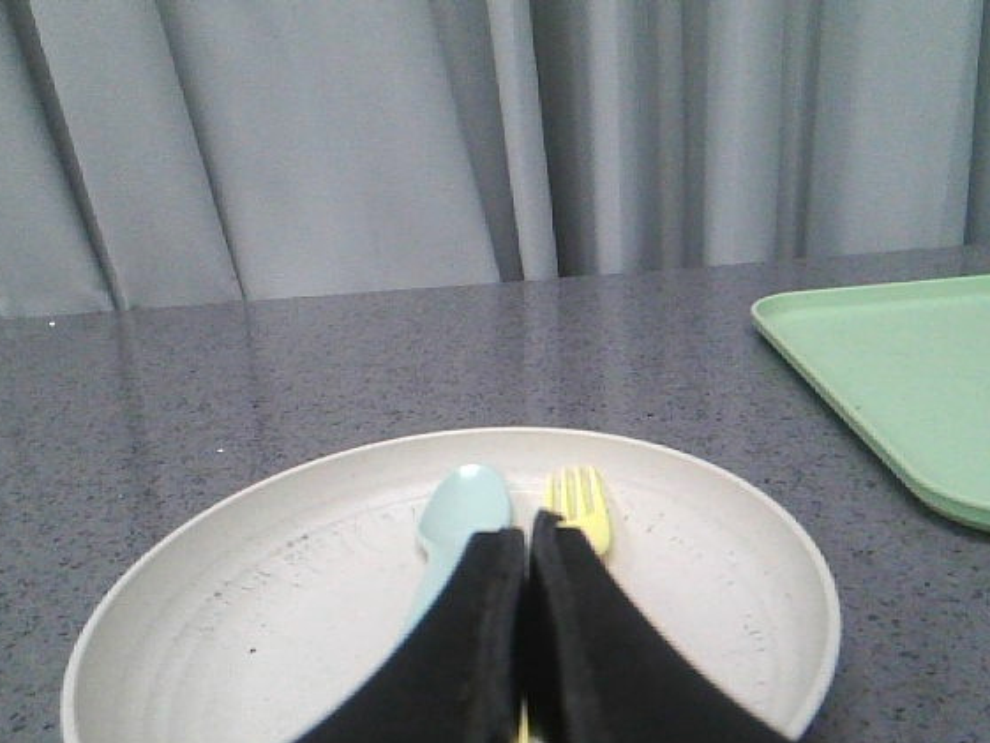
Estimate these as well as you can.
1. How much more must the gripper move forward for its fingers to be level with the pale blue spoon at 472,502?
7.1 in.
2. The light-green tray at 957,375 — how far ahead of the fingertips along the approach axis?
11.6 in.
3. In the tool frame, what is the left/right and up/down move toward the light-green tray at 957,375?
8.3 in right, 2.7 in down.
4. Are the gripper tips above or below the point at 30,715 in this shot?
Above.
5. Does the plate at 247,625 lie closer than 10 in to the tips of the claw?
Yes.
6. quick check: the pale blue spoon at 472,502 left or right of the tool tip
Left.
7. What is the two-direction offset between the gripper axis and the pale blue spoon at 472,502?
0.7 in left, 3.0 in down.
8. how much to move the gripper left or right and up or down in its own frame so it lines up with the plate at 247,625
3.3 in left, 3.6 in down.
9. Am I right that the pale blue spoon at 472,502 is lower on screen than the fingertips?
No.
